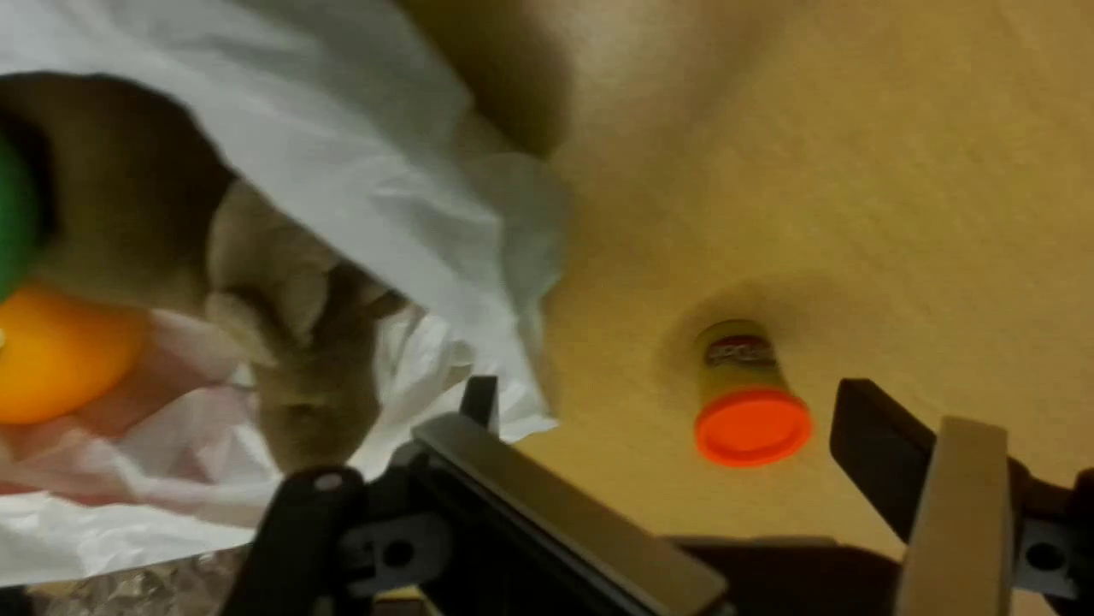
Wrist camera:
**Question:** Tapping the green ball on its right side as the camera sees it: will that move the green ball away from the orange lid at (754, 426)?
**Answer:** yes

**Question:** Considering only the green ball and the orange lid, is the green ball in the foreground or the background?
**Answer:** the foreground

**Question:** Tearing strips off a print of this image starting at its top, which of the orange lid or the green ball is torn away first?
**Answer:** the green ball

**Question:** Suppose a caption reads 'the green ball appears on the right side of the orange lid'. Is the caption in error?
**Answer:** yes

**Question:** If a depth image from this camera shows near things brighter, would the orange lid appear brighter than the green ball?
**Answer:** no

